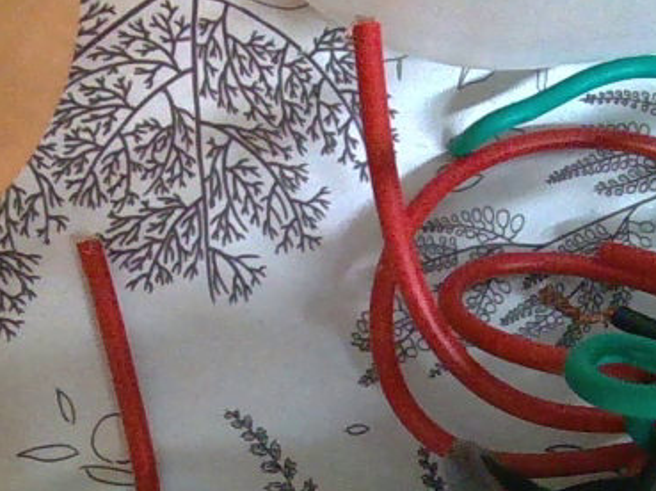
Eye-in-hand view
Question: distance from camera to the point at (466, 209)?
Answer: 10.3 cm

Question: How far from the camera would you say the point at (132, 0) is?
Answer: 10.0 cm

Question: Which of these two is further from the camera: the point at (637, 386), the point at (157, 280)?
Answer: the point at (157, 280)

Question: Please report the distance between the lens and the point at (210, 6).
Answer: 10.1 cm

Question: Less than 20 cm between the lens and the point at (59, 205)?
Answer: yes

